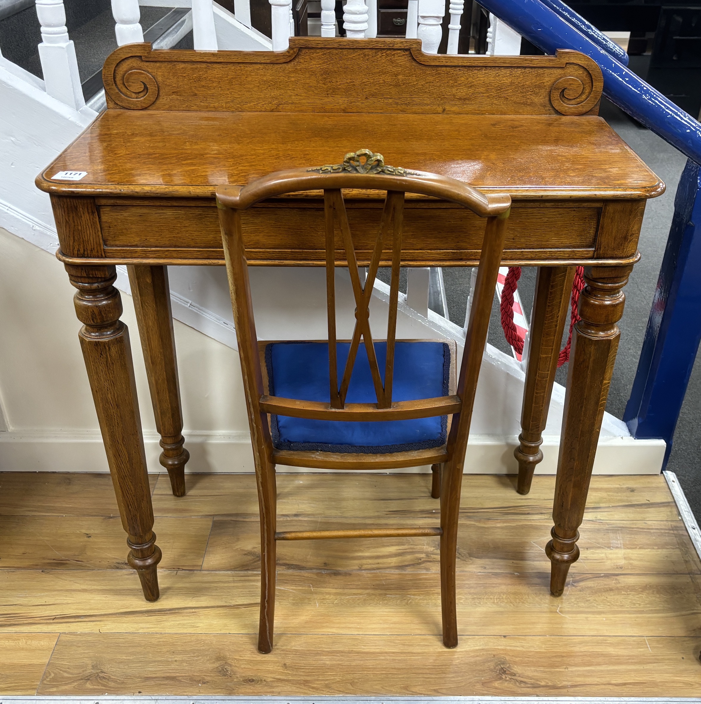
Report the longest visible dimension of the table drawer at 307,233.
close to 0.82 m

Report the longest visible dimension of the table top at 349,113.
close to 1.00 m

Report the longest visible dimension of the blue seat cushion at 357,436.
close to 0.32 m

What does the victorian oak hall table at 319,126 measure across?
Maybe 1.06 m.

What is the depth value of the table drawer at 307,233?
It's 1.82 m away.

